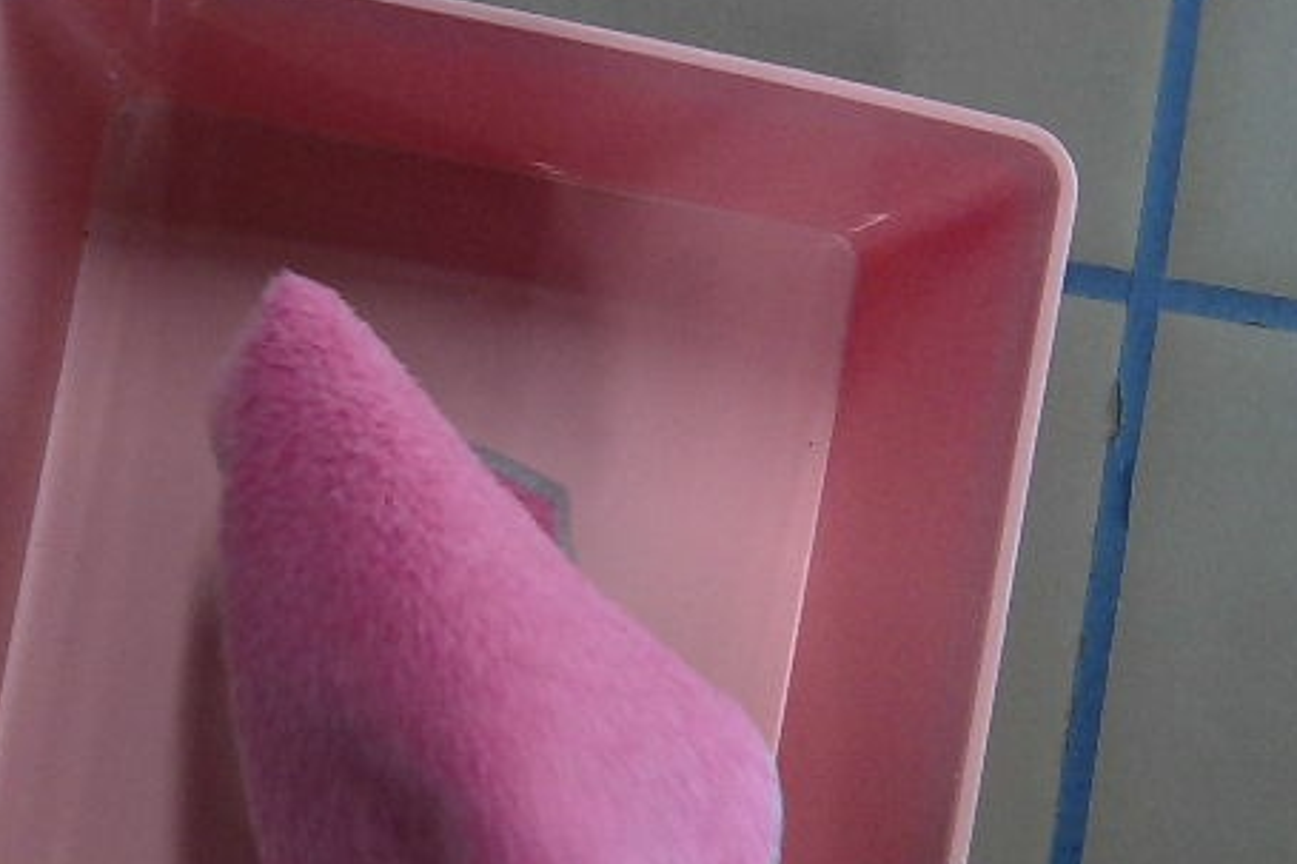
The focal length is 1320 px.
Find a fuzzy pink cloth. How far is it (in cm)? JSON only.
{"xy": [460, 782], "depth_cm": 19.5}
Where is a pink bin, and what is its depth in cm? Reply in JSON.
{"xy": [7, 443], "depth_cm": 34.1}
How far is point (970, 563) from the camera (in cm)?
30.6
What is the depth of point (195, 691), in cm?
37.3
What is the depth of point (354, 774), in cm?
20.9
